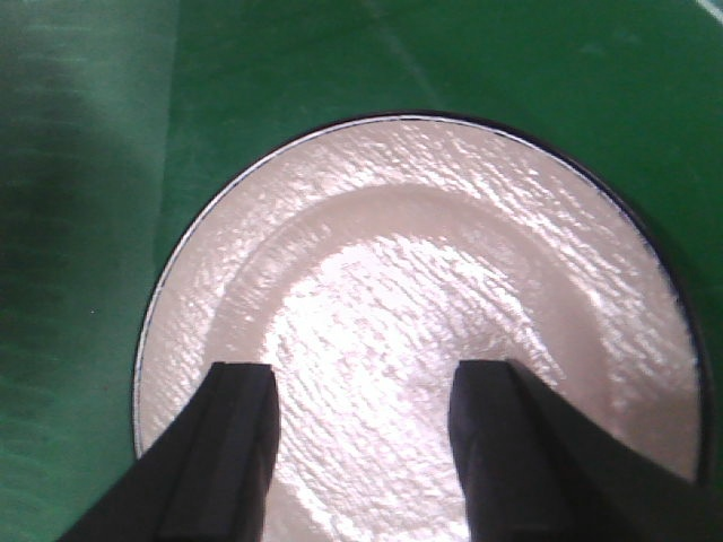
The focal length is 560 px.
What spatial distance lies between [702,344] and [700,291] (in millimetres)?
42

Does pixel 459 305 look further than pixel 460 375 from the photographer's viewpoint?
Yes

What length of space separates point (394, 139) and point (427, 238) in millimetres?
44

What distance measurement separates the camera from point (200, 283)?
0.841ft

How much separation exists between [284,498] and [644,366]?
0.152 metres

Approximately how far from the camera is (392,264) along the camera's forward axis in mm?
244

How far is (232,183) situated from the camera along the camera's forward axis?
251 mm

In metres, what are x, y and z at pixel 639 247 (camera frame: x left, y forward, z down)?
(-0.099, 0.199, -0.002)

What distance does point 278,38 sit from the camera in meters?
0.300

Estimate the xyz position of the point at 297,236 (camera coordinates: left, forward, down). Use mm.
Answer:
(29, 254, -7)

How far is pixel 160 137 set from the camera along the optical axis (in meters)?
0.311

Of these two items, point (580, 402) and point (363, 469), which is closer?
point (580, 402)

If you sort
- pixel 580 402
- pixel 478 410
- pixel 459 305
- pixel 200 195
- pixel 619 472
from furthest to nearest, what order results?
pixel 200 195
pixel 459 305
pixel 580 402
pixel 478 410
pixel 619 472

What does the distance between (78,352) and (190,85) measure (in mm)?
160

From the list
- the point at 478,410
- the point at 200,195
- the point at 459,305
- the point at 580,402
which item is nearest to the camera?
the point at 478,410

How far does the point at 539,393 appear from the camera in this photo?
9.2 cm

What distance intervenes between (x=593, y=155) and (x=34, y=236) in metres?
0.305

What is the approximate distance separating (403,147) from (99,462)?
0.757 ft

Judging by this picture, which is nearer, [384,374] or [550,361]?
[550,361]

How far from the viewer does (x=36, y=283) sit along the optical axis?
0.324 meters

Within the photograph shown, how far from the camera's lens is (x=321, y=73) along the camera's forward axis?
290mm

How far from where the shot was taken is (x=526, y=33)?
263mm

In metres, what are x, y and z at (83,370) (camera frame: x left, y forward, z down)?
(0.152, 0.307, 0.065)
